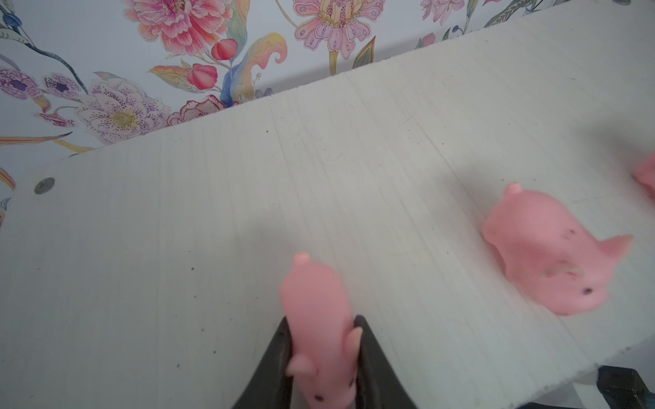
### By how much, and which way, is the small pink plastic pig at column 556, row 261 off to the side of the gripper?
Right: 9 centimeters

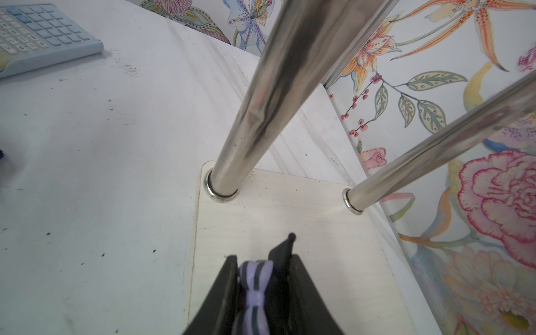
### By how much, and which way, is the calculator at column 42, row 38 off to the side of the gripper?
Left: 24 centimeters

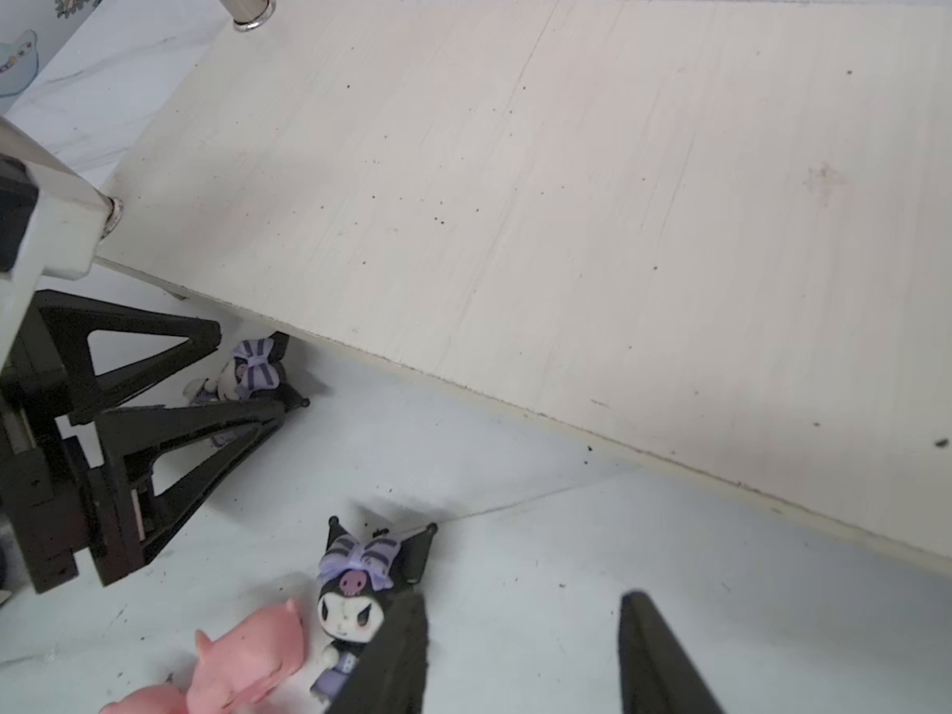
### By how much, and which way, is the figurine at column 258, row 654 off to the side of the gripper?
Left: 10 centimeters

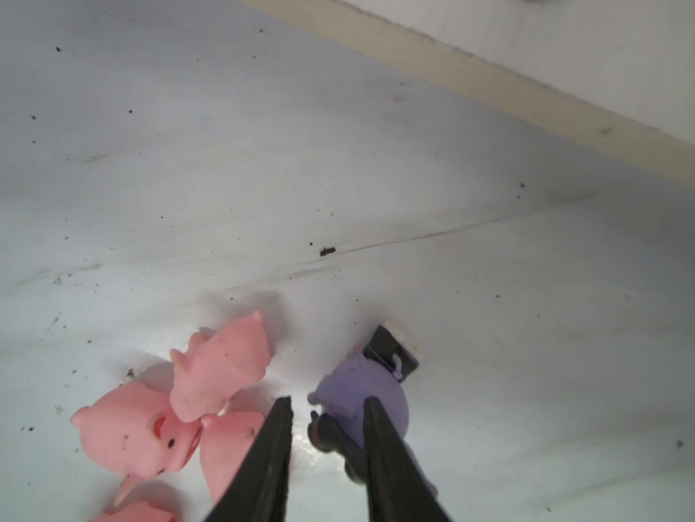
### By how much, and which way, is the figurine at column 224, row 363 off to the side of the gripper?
Left: 4 centimeters

